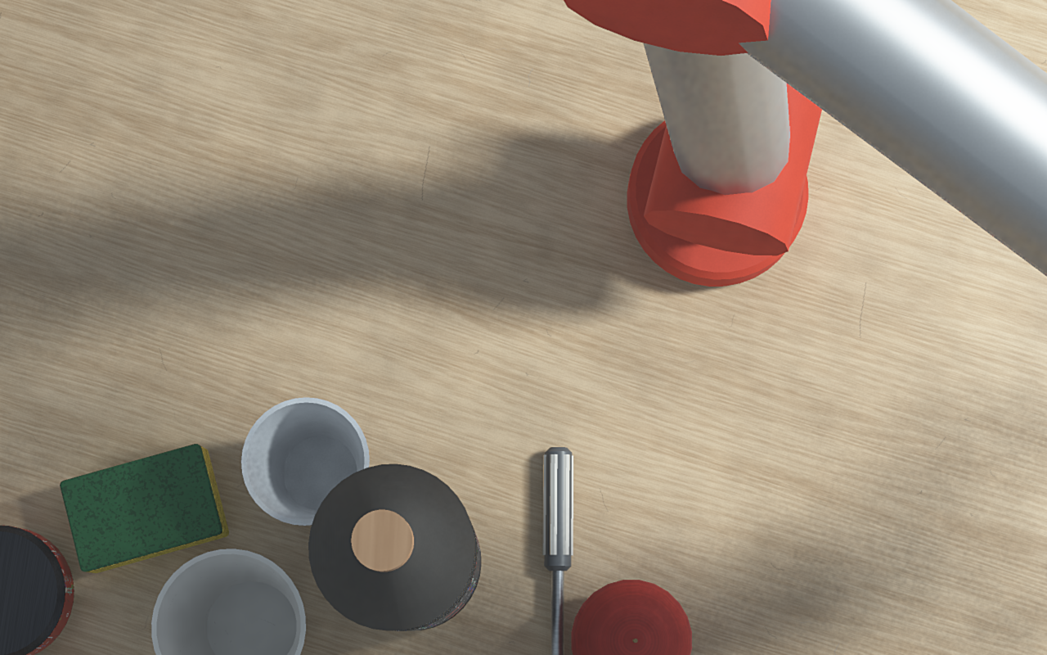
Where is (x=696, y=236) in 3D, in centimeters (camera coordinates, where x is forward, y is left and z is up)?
(123.7, -10.5, 5.5)

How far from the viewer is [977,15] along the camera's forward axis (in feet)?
4.481

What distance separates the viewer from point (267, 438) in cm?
125.6

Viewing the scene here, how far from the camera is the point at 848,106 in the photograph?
84.4 cm

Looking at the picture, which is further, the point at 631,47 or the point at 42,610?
the point at 631,47

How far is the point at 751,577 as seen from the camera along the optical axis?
4.299 feet

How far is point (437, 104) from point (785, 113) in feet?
1.039

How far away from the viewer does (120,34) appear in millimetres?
1361

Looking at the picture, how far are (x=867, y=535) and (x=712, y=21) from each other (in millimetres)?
570

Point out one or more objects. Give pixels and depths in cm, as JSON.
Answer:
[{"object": "sponge", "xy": [144, 508], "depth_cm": 127.8}, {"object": "bottle", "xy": [394, 549], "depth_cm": 100.3}]

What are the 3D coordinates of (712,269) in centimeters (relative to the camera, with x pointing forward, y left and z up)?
(130.4, -12.1, 3.7)

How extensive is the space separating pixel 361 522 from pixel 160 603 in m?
0.243

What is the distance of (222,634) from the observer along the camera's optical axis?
4.264ft

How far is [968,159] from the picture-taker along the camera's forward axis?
2.757 ft

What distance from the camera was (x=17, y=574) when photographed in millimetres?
1274

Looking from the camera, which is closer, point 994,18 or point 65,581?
point 65,581

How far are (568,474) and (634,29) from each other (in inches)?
19.33

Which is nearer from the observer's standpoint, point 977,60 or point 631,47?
point 977,60
